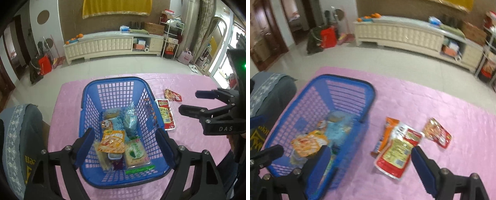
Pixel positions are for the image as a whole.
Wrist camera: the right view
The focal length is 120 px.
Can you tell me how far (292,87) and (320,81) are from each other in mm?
515

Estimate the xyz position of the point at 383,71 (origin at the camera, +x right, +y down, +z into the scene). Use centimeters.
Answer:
(10.1, -26.8, 110.8)

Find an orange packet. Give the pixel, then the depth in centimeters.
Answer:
[385,134], 26.9 centimeters

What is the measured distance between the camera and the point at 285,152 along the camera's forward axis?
20.0cm

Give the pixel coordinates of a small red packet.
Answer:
(438, 133)

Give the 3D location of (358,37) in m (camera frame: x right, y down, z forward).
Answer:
(-0.177, -0.827, 1.417)

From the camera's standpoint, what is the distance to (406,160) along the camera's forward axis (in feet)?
0.746

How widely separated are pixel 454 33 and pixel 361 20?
109.4 centimetres

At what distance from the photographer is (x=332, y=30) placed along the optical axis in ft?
4.685

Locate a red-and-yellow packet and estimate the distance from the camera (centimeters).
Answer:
(397,152), 24.3 centimeters

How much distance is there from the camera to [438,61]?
4.027 ft

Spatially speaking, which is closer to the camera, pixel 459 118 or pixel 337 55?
pixel 459 118

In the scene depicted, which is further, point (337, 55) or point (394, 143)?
point (337, 55)

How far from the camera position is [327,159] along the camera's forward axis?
0.093 metres

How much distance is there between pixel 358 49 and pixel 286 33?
1847mm

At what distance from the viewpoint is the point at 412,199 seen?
17.9 centimetres

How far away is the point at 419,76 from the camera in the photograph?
3.443 ft

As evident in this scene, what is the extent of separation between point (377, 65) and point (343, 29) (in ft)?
3.494

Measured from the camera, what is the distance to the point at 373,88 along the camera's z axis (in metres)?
0.222

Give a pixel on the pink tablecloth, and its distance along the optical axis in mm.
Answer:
[467,167], 201 mm

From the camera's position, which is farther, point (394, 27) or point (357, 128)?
point (394, 27)
